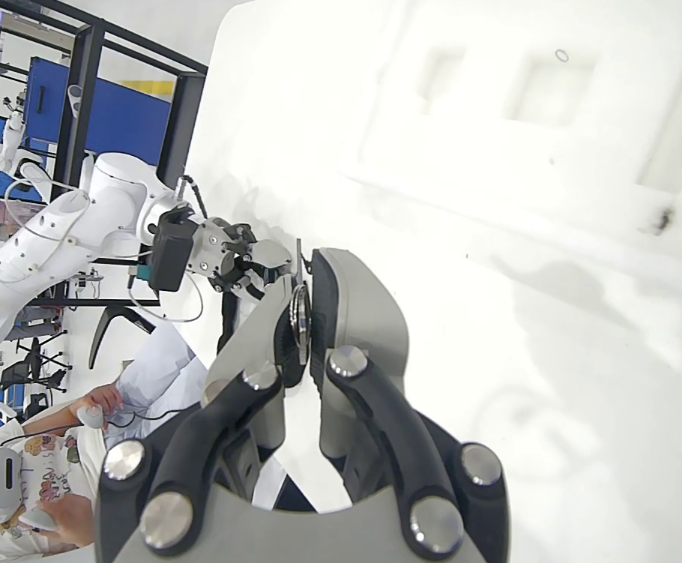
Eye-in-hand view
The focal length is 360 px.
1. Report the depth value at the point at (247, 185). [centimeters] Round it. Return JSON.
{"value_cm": 54}
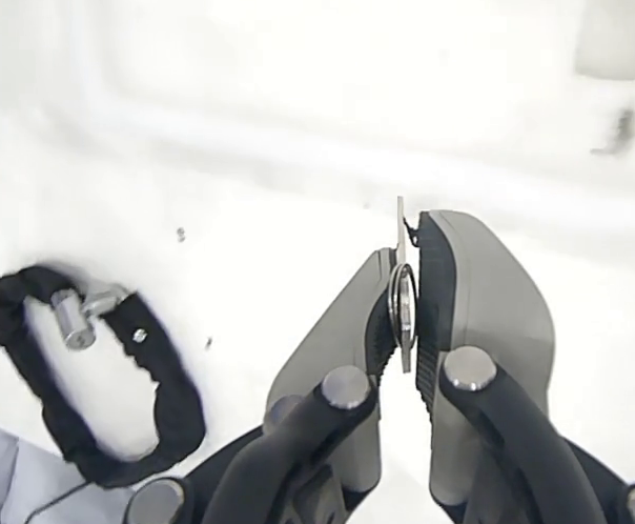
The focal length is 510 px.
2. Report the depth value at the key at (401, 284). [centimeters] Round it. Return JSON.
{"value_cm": 11}
